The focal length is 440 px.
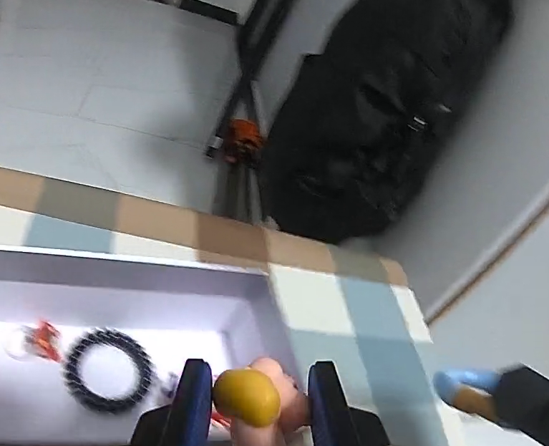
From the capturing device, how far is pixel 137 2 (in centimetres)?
201.0

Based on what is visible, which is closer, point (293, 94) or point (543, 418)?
point (543, 418)

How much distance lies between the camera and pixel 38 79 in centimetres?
114.7

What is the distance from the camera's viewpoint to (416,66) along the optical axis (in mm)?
451

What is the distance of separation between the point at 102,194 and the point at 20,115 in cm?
89.1

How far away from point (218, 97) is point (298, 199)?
104.6 cm

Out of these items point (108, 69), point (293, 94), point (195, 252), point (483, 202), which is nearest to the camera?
point (195, 252)

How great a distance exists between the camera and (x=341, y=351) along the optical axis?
12.54 inches

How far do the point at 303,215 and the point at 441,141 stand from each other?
8.34 inches

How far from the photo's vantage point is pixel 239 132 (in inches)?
47.87

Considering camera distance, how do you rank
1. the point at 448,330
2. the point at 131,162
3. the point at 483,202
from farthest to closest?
the point at 131,162
the point at 448,330
the point at 483,202

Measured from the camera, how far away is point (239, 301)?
263mm

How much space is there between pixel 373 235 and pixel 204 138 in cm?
76.5

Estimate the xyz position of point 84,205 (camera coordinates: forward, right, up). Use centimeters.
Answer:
(31.2, -14.3, 1.5)

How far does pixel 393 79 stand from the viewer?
1.545 ft

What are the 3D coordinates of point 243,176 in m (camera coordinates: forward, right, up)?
(1.163, -0.081, 0.123)

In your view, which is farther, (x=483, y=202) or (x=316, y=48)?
(x=316, y=48)

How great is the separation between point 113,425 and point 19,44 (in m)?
1.506

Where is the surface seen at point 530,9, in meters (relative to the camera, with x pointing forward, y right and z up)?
(0.445, 0.324, 0.279)

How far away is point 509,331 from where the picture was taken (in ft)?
1.976

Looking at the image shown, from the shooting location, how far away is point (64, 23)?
150.2 centimetres

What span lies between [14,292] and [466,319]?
0.541 meters

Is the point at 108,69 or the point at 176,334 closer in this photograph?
the point at 176,334
